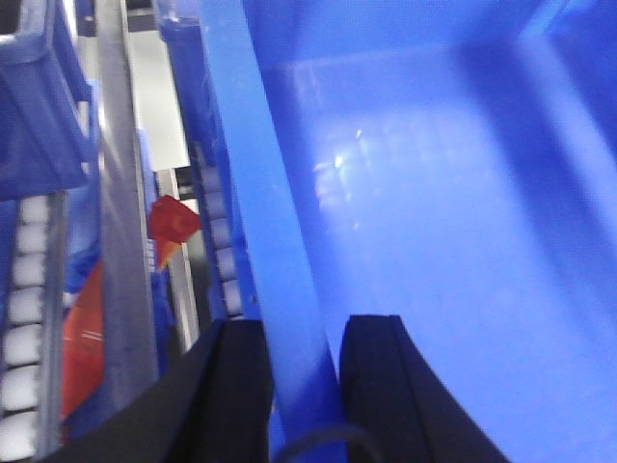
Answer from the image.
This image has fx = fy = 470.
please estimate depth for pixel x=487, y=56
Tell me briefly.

Pixel x=487, y=56 has a depth from the camera of 38.5 centimeters.

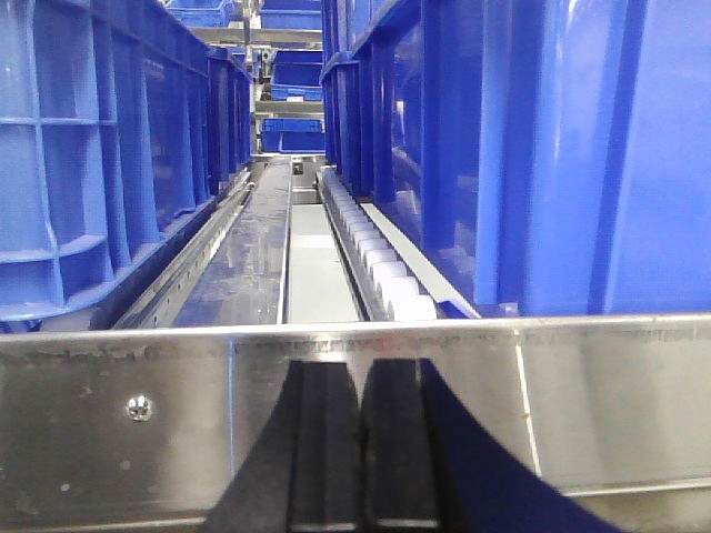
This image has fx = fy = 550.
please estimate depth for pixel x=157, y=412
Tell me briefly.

Pixel x=157, y=412 has a depth from the camera of 19.7 centimeters.

